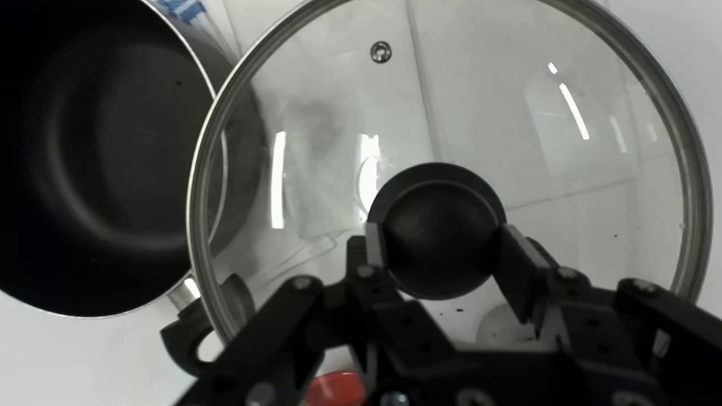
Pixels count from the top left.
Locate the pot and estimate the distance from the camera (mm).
[113, 141], 399 millimeters
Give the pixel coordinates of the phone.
I don't see any phone in this image.
